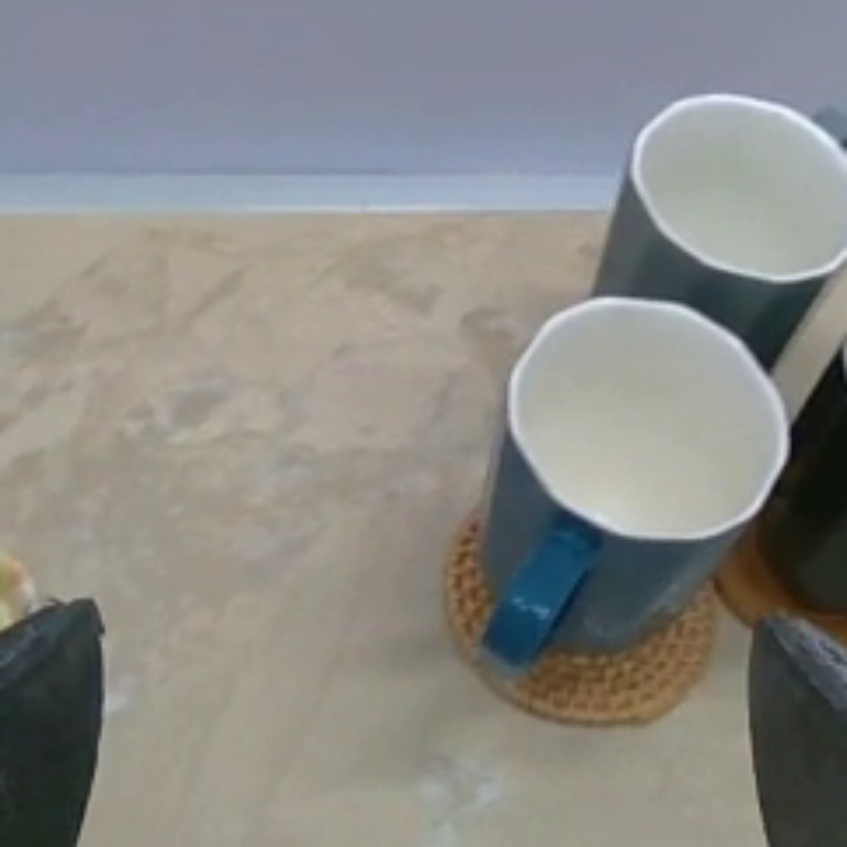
Is a small rightward camera yaw a good way to centre the dark blue cup at [642, 442]?
Answer: Yes
Stitching this image onto the left end of a panorama, would the woven coaster at [628, 687] sit nearer the stitch line than the far edge?
Answer: Yes
